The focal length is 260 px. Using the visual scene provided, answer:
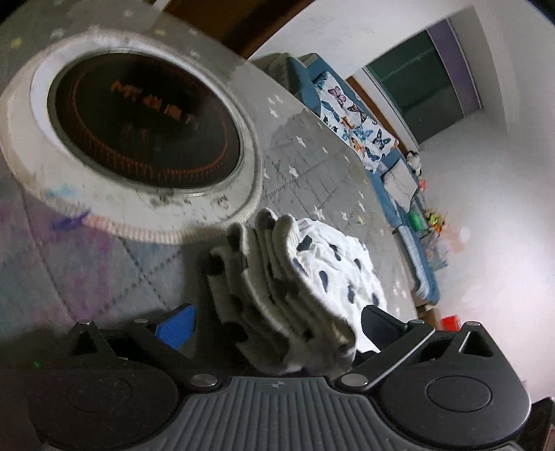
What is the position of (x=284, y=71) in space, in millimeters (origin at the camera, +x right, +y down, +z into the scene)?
(33, -1186, 1504)

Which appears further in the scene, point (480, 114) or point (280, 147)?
point (480, 114)

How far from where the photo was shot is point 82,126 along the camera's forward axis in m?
0.145

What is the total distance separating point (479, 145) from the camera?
103.46 inches

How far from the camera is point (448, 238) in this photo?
109.42 inches

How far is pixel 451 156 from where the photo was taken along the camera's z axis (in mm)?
2972

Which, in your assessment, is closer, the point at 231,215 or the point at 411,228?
the point at 231,215

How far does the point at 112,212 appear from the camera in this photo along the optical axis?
0.483 feet

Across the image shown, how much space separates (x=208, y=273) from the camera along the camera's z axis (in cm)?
18.6

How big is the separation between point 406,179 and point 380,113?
876 millimetres

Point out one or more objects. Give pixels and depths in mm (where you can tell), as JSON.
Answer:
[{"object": "round black hob", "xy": [145, 121], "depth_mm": 200}, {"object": "blue sofa", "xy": [384, 197]}, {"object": "grey star-patterned table cover", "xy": [312, 156], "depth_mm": 450}]

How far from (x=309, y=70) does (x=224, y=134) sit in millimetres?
1971

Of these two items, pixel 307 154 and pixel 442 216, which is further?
pixel 442 216

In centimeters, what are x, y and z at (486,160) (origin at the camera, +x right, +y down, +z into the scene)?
(277.6, -112.1, 252.2)

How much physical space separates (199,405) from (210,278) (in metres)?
0.132

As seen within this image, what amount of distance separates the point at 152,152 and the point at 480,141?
4.042 m

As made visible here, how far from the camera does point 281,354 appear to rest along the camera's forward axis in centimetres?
14.5

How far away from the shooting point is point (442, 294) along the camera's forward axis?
264.2 centimetres
